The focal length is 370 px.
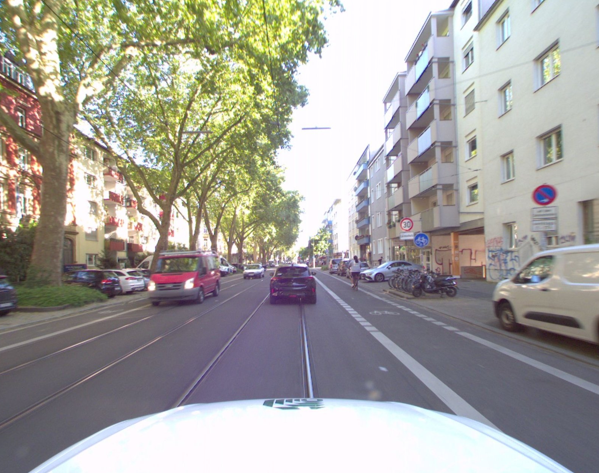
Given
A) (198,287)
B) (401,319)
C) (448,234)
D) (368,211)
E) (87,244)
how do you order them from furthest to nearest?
(368,211), (87,244), (448,234), (198,287), (401,319)

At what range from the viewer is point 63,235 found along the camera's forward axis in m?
15.2

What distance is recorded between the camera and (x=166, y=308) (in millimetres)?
12464

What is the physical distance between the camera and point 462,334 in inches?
304

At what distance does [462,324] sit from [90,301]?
14196 mm

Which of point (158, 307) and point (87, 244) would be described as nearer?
point (158, 307)

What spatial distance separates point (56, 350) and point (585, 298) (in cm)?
908

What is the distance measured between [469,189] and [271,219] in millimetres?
43672

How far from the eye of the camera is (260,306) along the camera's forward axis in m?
12.6

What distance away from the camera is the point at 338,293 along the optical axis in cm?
1789

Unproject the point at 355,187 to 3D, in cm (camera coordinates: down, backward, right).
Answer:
(-791, -6197, 921)

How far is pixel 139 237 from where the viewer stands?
49488 millimetres

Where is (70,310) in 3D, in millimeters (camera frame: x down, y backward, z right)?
(2759, -13431, -8729)

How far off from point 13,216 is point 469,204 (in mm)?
32036

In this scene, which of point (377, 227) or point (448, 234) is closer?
point (448, 234)

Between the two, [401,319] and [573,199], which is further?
[573,199]

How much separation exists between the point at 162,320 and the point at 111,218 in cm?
3553

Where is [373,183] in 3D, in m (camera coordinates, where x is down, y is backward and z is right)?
(-6.83, -49.70, 9.71)

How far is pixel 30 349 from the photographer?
6689mm

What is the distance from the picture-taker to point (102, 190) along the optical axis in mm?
40334

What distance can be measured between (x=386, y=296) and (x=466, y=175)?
11.6m

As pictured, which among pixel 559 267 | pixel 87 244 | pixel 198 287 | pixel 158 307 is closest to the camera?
pixel 559 267

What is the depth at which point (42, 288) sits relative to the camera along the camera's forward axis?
14068 mm
